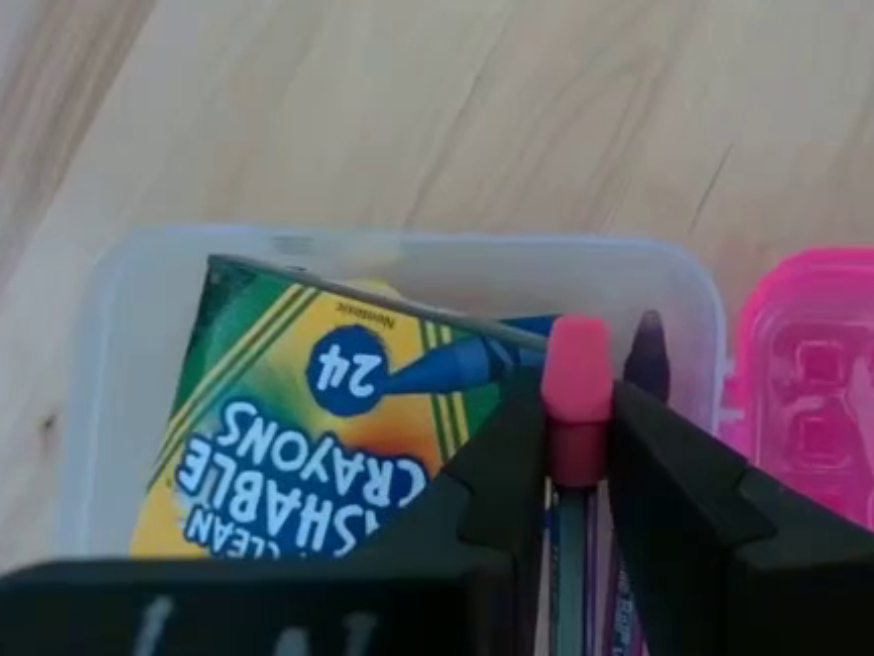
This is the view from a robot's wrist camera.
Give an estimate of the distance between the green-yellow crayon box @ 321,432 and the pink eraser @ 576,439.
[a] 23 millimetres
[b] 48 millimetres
[b]

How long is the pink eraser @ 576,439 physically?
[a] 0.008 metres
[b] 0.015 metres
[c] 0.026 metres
[c]

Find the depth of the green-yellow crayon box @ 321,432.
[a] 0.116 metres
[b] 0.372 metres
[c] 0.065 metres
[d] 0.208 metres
[a]

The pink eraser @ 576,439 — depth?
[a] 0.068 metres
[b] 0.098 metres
[b]

